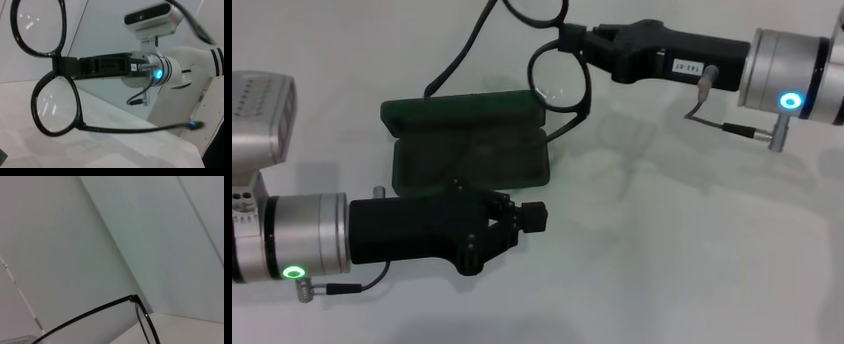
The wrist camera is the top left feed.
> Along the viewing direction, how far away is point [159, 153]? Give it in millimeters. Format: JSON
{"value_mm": 569}
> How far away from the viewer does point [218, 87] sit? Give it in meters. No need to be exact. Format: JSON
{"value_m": 1.73}
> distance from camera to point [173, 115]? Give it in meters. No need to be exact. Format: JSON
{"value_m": 1.76}
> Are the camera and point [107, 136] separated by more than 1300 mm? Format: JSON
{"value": false}
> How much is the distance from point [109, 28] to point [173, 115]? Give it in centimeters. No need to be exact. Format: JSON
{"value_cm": 117}
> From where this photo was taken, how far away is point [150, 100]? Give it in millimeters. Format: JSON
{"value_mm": 812}
